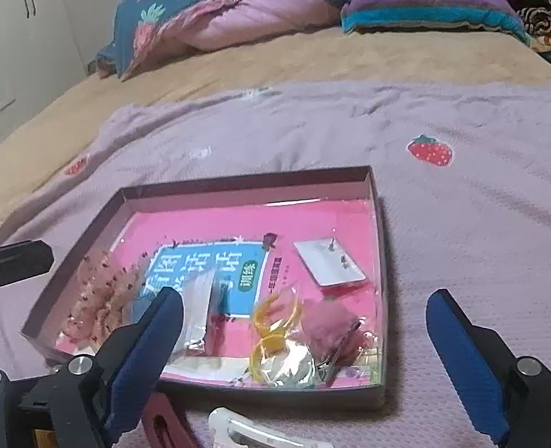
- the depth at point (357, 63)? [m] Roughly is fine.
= 0.73
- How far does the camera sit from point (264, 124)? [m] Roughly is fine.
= 0.53
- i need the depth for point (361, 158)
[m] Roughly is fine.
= 0.40
